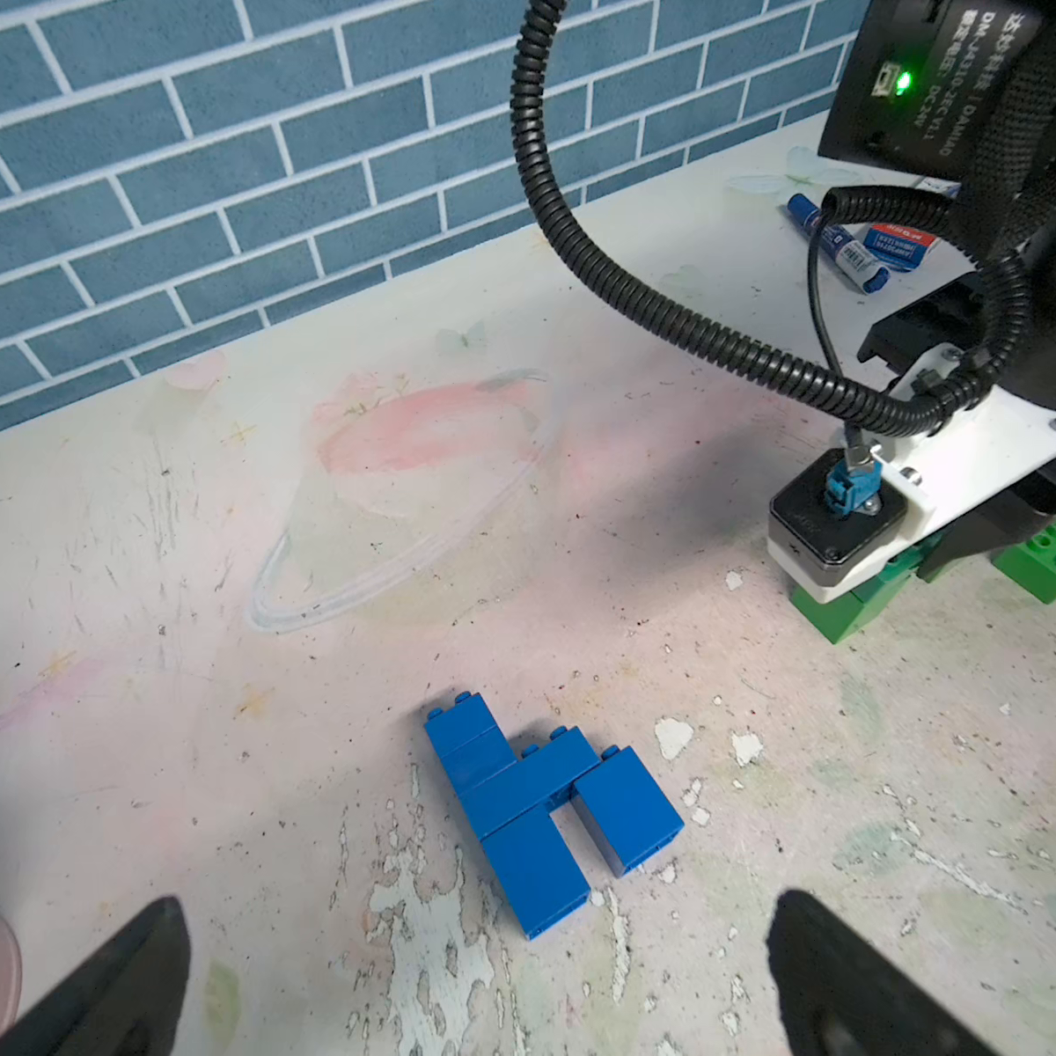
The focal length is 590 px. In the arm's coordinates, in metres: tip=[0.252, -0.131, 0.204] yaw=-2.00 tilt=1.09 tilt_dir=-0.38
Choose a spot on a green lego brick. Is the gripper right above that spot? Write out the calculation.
Green lego brick: pixel (1052, 562)
Spot straight below the gripper: (516, 972)
Error right in the picture ≈ 0.284 m
Error up in the picture ≈ 0.165 m
Picture right, in the arm's axes = (cos(yaw), sin(yaw)) = (cos(-2.00), sin(-2.00)) = (-0.416, -0.909)
Picture up, in the arm's axes = (-sin(yaw), cos(yaw)) = (0.909, -0.416)
Move = error right × picture right + error up × picture up = 0.284 × (-0.416, -0.909) + 0.165 × (0.909, -0.416) = (0.032, -0.327) m
New position = tip + move = (0.252, -0.131) + (0.032, -0.327) = (0.284, -0.458) m
Distance to move = √(0.032² + (-0.327)²) = 0.329 m
Lined up (within 0.02 m)? 0.329 ≥ 0.02, so no
